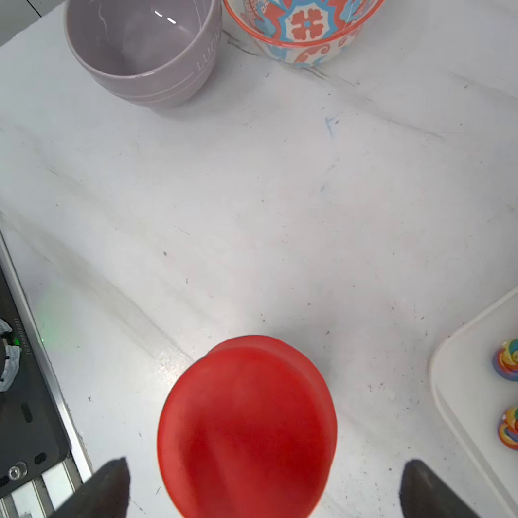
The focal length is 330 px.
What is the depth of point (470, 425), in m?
0.220
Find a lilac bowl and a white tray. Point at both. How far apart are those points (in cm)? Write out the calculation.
Lilac bowl: at (145, 47), depth ≈ 27.1 cm
White tray: at (469, 402), depth ≈ 22.2 cm
Offset in the image plane ≈ 35.2 cm
Depth offset = 27.1 - 22.2 = 4.9 cm
Straight-line distance = √(offset in the image plane² + depth offset²) = √(35.2² + 4.9²) = 35.5 cm
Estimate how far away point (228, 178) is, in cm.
27.0
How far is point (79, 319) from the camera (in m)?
0.273
